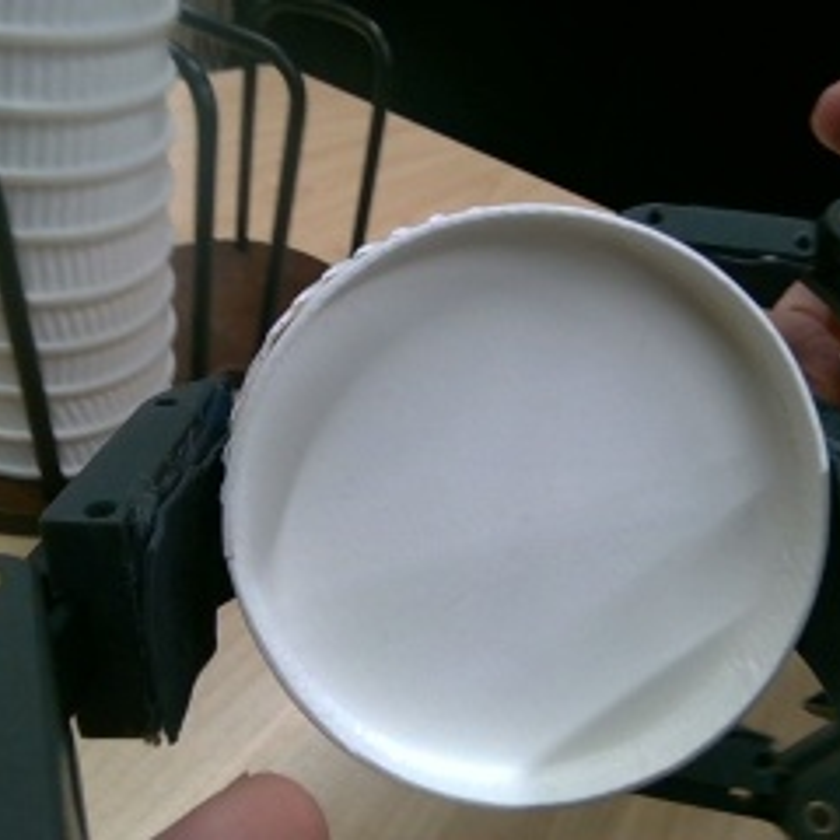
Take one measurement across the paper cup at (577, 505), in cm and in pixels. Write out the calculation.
Physical span ~ 6.7 cm
Edges: (225, 505), (827, 505)
Span in the image = 827 - 225 = 602 px
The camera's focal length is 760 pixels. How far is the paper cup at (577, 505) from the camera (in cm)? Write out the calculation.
Distance from the camera = focal length * physical span / span in the image = 760 * 6.7 / 602 = 8.5 cm
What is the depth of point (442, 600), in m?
0.090
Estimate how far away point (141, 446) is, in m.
0.085
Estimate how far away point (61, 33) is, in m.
0.165
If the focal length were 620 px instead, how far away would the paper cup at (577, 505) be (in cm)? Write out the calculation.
Distance from the camera = focal length * physical span / span in the image = 620 * 6.7 / 602 = 6.9 cm
